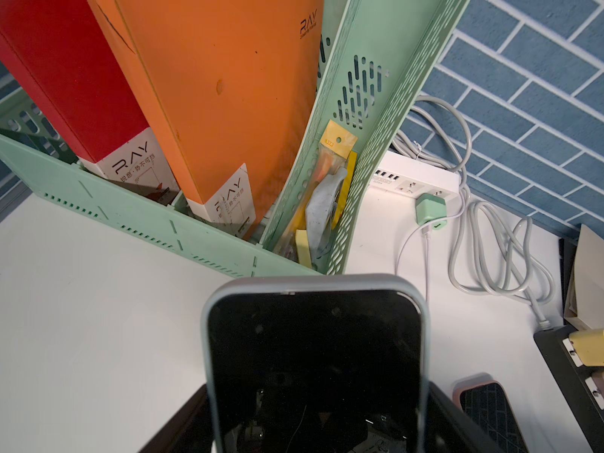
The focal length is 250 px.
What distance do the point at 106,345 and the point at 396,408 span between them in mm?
272

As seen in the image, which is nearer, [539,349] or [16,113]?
[16,113]

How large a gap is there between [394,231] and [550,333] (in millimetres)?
257

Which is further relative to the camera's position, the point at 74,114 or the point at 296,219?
the point at 296,219

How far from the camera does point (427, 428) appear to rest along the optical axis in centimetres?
7.7

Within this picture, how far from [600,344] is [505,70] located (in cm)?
35.9

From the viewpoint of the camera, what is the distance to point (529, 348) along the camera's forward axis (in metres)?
0.341

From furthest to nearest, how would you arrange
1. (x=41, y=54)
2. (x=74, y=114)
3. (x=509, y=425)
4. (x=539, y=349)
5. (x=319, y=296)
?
(x=539, y=349) > (x=509, y=425) > (x=74, y=114) > (x=41, y=54) > (x=319, y=296)

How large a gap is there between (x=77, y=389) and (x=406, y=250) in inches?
15.37

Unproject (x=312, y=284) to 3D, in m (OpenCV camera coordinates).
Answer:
(0.003, 0.017, 0.077)

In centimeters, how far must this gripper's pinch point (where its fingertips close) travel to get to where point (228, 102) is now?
19.4

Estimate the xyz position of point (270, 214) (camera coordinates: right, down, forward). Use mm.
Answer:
(-42, -14, 346)

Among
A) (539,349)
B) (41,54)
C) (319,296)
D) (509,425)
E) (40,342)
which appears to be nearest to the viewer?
(319,296)

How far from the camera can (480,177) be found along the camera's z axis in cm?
48.0

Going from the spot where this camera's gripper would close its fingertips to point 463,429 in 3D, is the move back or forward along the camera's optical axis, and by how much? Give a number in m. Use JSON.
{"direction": "back", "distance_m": 0.027}

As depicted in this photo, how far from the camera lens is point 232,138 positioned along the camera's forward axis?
0.738 ft

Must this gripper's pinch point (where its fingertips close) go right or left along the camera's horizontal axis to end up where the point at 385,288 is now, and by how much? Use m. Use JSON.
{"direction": "right", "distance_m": 0.019}

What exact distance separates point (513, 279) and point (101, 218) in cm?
58.0

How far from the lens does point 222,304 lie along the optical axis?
7.7cm

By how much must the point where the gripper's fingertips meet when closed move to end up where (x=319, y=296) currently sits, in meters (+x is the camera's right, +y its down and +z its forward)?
(-0.001, -0.036, -0.016)

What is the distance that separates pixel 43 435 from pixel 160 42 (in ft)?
0.935

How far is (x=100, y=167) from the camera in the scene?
0.726 feet

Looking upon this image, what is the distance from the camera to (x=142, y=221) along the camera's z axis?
0.838 ft

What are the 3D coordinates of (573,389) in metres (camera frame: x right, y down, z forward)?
(0.366, 0.203, 0.304)

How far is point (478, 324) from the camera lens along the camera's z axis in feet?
1.118

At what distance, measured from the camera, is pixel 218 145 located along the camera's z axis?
8.35 inches

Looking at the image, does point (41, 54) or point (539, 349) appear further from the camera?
point (539, 349)
